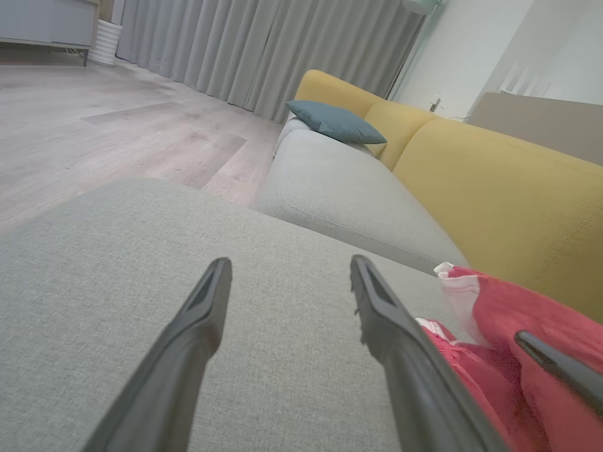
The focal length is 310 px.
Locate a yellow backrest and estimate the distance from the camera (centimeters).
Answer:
(515, 201), 80.7 centimeters

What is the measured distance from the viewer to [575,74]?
4.966 feet

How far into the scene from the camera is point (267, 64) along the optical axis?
11.474ft

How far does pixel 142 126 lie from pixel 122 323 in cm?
183.1

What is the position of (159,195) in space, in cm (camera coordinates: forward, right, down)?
(42.9, -20.1, -4.3)

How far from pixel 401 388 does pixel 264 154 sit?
226.4 centimetres

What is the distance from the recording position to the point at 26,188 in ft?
2.907

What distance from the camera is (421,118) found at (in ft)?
5.575

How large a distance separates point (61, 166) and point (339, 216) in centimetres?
103.7

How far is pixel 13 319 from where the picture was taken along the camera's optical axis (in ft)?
0.652

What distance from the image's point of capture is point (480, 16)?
82.44 inches

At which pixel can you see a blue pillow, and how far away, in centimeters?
[336, 123], 172.3 centimeters

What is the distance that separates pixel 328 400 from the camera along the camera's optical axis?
0.235 m

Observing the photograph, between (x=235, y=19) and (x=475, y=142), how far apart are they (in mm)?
3198

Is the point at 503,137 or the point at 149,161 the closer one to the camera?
the point at 503,137

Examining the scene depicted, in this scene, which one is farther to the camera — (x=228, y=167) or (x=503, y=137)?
(x=228, y=167)

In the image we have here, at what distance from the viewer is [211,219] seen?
0.414m

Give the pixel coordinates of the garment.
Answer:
(515, 314)

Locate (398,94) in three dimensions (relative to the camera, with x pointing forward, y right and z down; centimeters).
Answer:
(323.1, 99.4, -135.1)

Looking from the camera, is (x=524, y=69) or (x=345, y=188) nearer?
(x=345, y=188)
